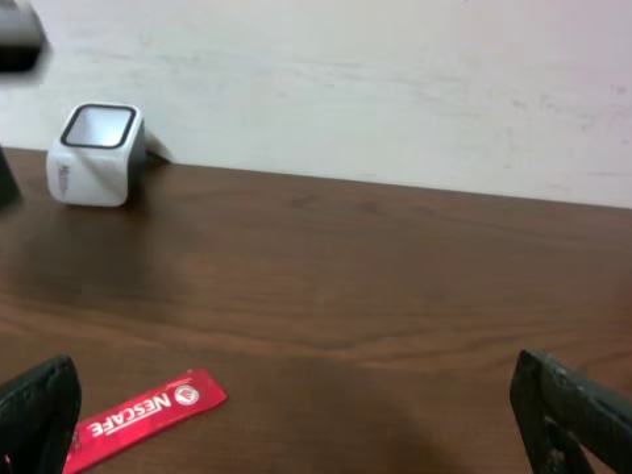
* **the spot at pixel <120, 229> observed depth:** 438 millimeters.
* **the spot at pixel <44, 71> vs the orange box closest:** Not visible.
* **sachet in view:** Yes.
